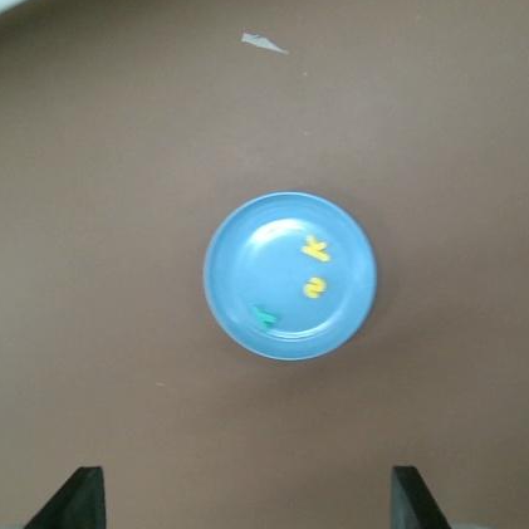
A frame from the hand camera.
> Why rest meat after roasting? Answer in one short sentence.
Resting helps the meat keep its juices when it is cut.
> Is the fingertip distance to the blue plate near [251, 255] shorter than 21 centimeters? True or false?
False
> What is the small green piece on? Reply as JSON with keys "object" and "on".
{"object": "small green piece", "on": "blue plate"}
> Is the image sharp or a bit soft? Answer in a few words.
A bit soft.
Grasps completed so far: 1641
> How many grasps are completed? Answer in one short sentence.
1641 grasps have been completed so far.
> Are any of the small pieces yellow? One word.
Yes
